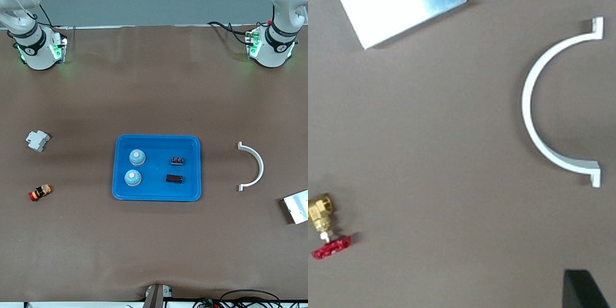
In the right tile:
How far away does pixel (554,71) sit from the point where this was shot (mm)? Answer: Roughly 602 millimetres
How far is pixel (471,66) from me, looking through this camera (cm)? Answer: Roughly 60.5 centimetres
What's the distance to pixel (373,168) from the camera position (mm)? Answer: Roughly 642 millimetres
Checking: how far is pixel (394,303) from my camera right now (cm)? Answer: Roughly 68.7 centimetres
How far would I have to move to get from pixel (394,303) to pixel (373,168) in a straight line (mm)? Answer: Roughly 187 millimetres
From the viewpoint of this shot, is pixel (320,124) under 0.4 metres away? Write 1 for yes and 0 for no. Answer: 0
